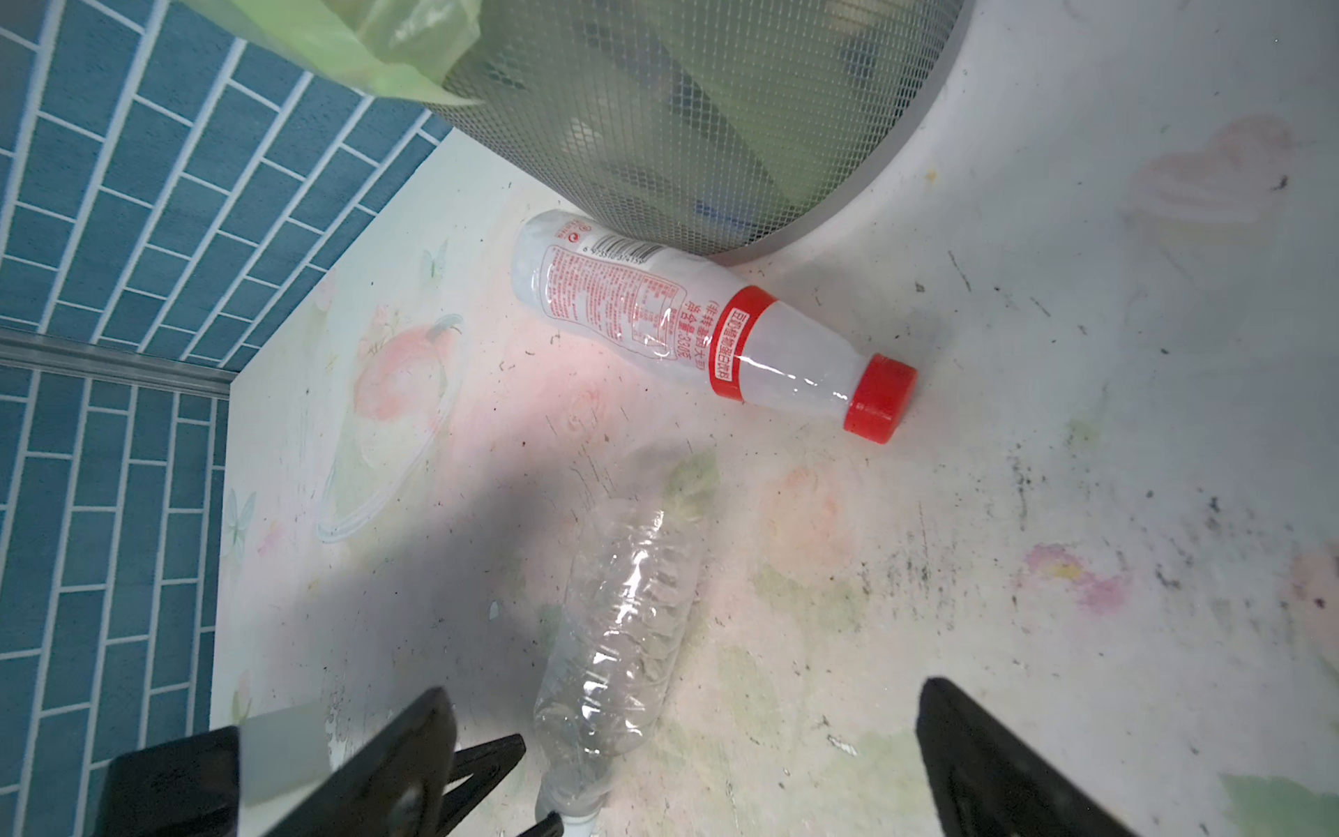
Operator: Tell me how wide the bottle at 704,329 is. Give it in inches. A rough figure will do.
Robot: 2in
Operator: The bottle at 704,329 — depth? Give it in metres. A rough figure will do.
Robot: 0.20m
